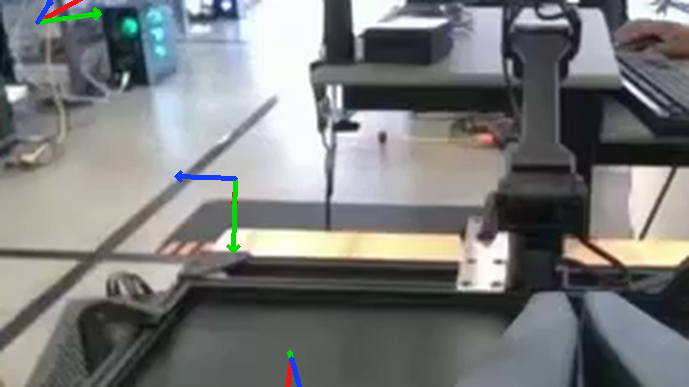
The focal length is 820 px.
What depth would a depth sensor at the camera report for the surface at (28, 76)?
About 485 centimetres.
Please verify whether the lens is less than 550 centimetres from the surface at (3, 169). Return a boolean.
True
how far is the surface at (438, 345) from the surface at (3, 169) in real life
About 353 centimetres.
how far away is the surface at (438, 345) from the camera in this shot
About 78 centimetres.
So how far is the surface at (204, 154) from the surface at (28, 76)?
About 142 centimetres.
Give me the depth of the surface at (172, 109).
About 469 centimetres.
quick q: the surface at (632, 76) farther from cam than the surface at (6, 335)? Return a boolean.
False
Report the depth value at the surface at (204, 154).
About 401 centimetres.
